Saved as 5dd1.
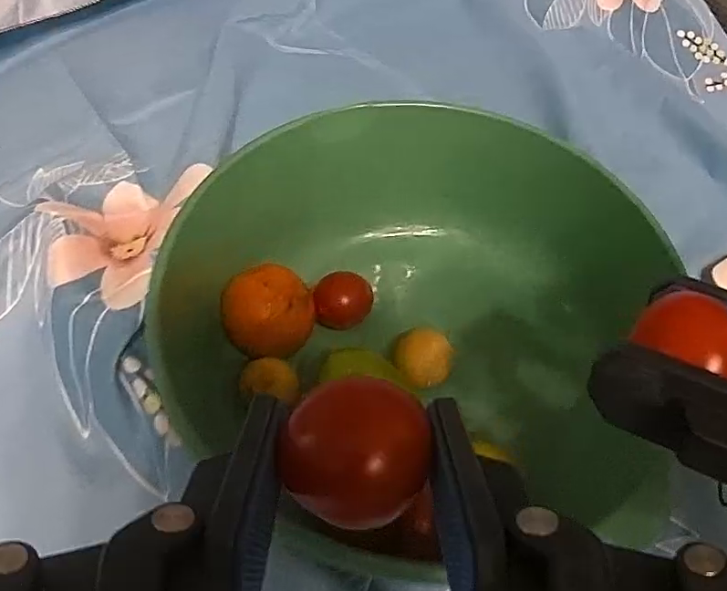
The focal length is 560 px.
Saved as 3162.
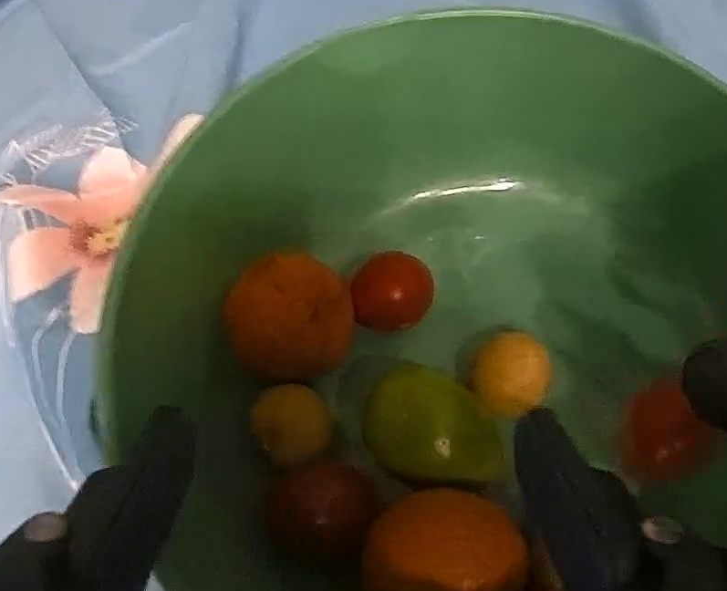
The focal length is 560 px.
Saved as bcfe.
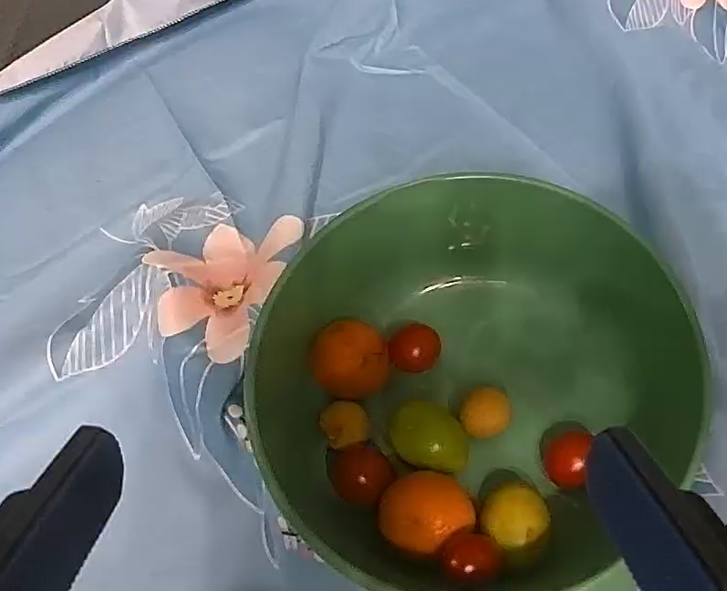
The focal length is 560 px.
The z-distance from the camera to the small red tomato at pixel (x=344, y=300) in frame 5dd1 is 254 mm.
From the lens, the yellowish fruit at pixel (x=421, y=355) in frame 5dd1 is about 236 mm away.
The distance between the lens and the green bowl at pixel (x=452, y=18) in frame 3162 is 166 mm.
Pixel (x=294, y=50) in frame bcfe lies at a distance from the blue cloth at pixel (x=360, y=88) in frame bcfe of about 79 mm.
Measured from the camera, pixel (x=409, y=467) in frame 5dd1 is 101 mm away.
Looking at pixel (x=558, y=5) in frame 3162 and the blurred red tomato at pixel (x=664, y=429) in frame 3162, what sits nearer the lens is the blurred red tomato at pixel (x=664, y=429) in frame 3162.
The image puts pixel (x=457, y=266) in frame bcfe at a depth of 314 mm.
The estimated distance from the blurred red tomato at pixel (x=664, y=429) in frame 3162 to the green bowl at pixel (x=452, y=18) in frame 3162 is 145 mm.
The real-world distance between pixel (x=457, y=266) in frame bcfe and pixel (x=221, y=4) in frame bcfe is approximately 358 mm.
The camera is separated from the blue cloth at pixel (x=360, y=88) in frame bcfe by 420 mm.
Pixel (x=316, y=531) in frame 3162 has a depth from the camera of 143 mm.
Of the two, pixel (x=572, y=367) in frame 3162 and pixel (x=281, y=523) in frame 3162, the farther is pixel (x=572, y=367) in frame 3162.
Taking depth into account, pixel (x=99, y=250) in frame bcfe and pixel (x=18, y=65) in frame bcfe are 226 mm apart.
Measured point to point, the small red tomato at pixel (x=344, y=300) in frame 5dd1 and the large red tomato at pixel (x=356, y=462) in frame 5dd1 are 159 mm apart.
